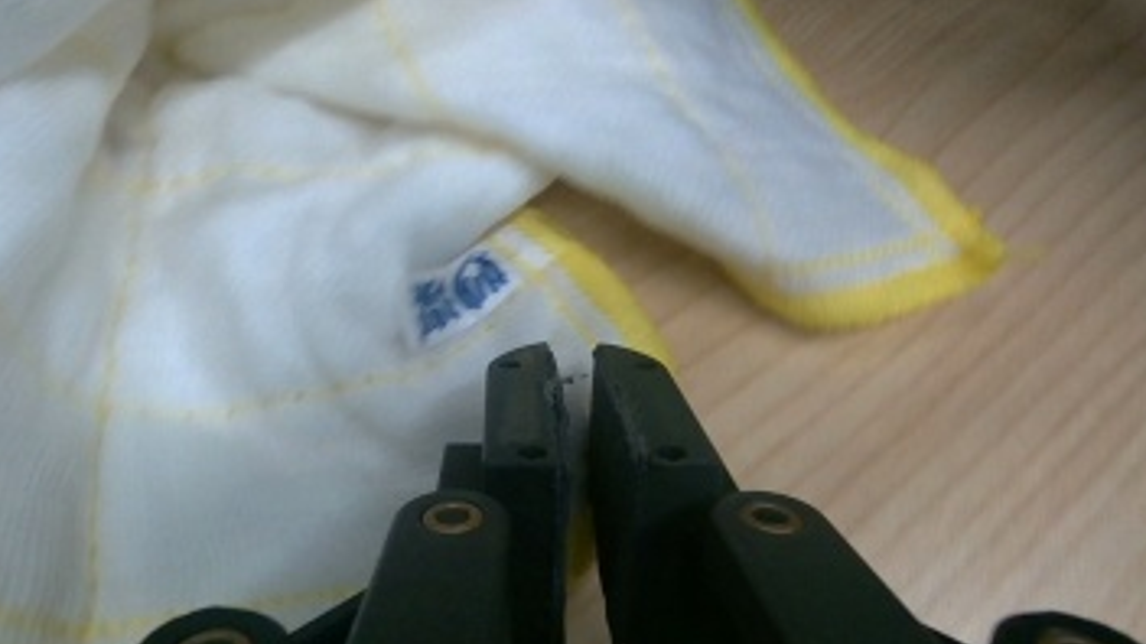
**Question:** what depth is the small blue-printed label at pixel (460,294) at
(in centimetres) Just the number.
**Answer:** 10.4

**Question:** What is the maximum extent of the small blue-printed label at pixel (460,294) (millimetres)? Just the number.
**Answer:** 16

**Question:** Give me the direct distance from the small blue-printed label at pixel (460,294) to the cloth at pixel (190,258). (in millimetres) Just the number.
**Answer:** 42

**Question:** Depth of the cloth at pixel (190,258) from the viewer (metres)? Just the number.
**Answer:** 0.107

